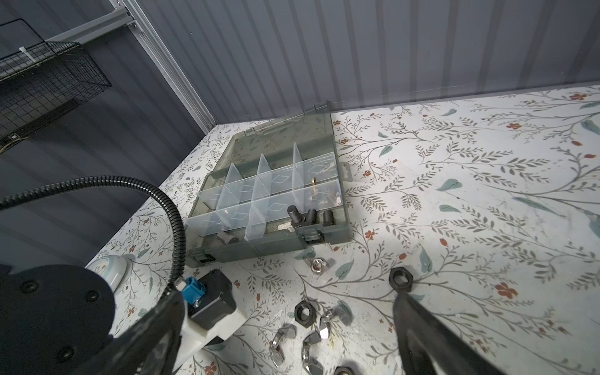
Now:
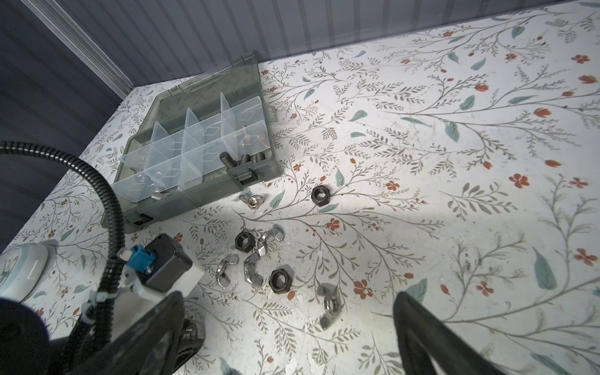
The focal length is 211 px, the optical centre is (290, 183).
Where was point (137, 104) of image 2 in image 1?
[216, 140]
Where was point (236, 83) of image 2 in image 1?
[306, 130]
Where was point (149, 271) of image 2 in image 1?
moved
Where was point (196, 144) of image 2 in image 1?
[265, 190]
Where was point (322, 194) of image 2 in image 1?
[404, 279]
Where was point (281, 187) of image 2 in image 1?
[350, 255]
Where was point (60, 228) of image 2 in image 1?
[139, 245]
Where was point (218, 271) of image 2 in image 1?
[274, 343]
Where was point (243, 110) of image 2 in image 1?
[315, 162]
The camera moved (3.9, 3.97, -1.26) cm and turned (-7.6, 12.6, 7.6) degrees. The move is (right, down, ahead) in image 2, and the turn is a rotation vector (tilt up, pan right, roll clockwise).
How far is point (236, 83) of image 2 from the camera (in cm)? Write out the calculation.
Same point in image 1: (306, 130)
Lens distortion: small, but non-square pixels can throw off triangulation
Depth: about 52.0 cm
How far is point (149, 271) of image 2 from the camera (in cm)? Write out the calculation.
Same point in image 1: it moved, so can't triangulate
Depth: about 16.1 cm
